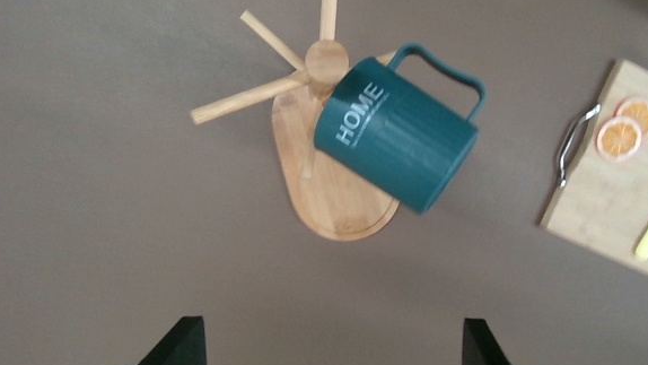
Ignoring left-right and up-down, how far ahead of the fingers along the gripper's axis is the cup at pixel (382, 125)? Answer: 13.8 cm
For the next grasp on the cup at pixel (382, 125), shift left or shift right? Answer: right
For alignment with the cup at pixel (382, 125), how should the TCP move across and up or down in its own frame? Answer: 2.4 cm to the right; 8.6 cm up
